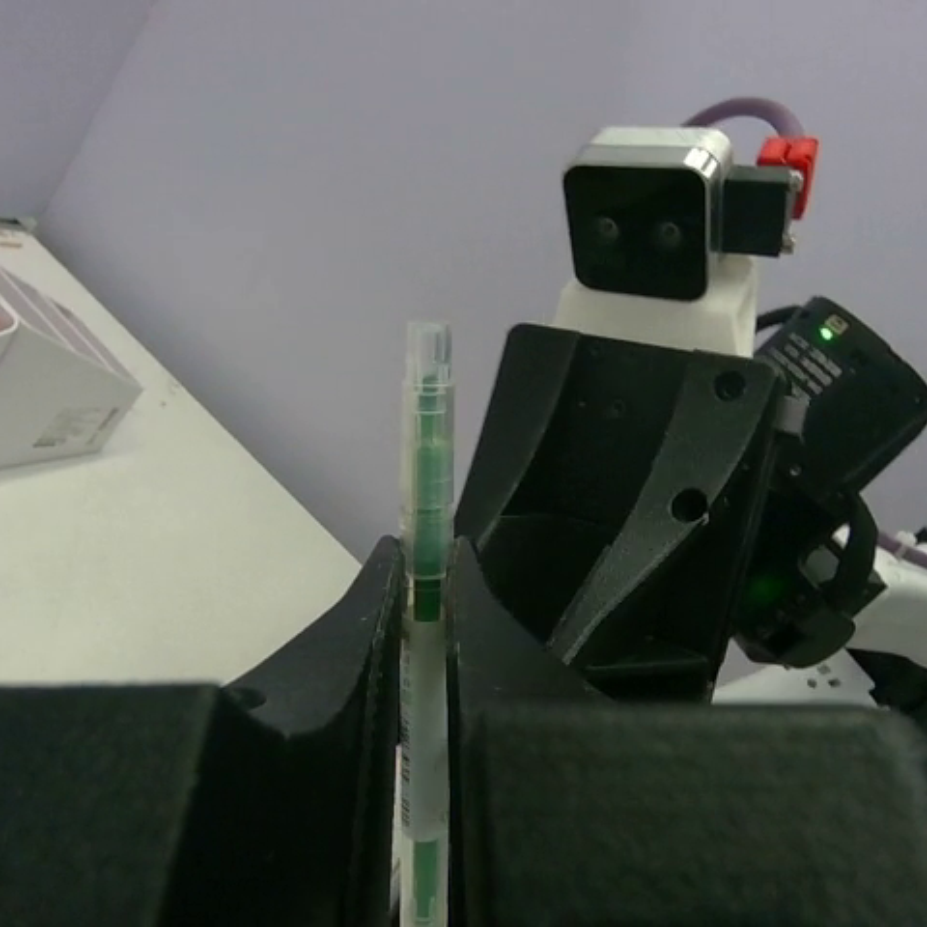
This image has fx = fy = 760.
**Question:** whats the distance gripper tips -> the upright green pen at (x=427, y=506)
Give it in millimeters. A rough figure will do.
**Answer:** 19

